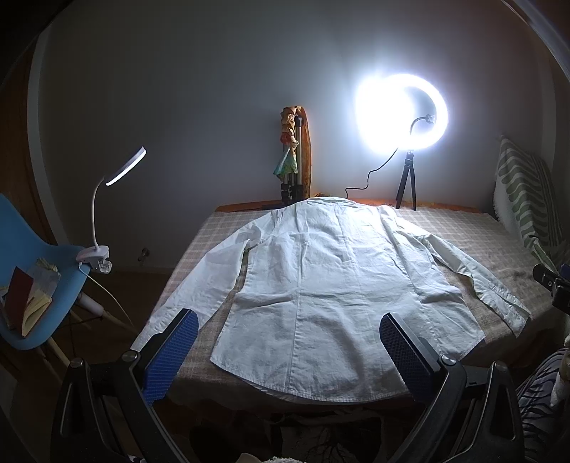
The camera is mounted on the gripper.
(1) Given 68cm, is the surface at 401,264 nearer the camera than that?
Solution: Yes
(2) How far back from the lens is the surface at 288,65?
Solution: 52.2cm
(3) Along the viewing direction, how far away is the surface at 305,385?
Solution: 24.9cm
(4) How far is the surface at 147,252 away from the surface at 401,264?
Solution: 110.4cm
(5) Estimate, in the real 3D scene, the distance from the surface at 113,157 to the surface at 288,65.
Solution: 81.9cm
